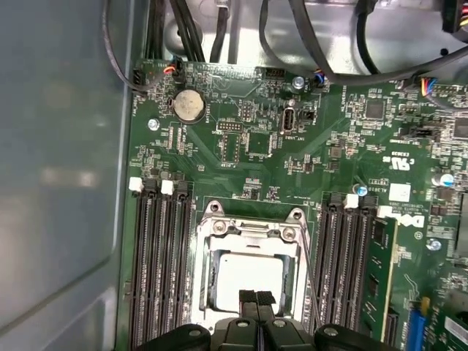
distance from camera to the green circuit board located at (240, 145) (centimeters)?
Approx. 19.5 centimeters
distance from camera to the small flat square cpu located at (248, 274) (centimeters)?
Approx. 19.0 centimeters
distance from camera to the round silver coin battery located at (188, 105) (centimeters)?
Approx. 18.9 centimeters
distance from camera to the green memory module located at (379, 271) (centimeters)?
Approx. 17.2 centimeters
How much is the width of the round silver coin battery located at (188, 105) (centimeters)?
Approx. 2.0 centimeters
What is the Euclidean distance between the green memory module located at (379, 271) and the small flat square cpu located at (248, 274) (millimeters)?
Approx. 80 millimeters
